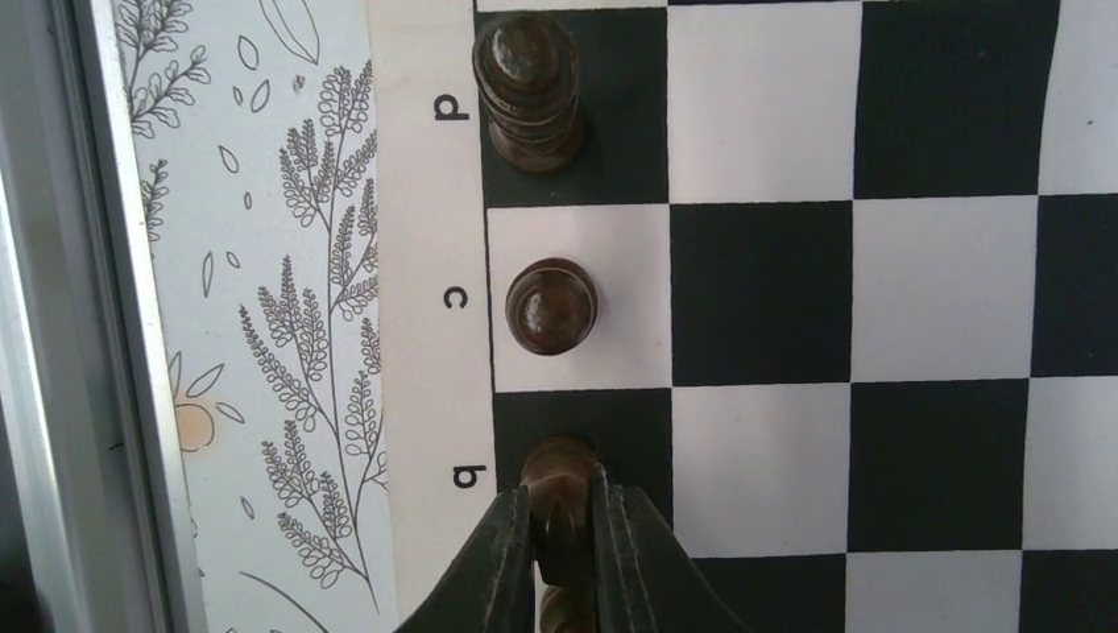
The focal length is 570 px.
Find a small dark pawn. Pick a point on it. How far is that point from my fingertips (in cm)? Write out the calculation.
Where the fingertips would meet: at (572, 522), depth: about 9.5 cm
Small dark pawn: at (525, 56), depth: about 6.5 cm
Forward = object depth - fingertip depth = 6.5 - 9.5 = -3.0 cm
Right of the fingertips: about -0.6 cm
Down from the fingertips: about -6.5 cm
Straight-line distance = sqrt(forward^2 + right^2 + down^2) = sqrt((-3.0)^2 + (-0.6)^2 + (-6.5)^2) = 7.2 cm
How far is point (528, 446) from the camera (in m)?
0.12
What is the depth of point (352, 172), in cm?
11.4
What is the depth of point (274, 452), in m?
0.12
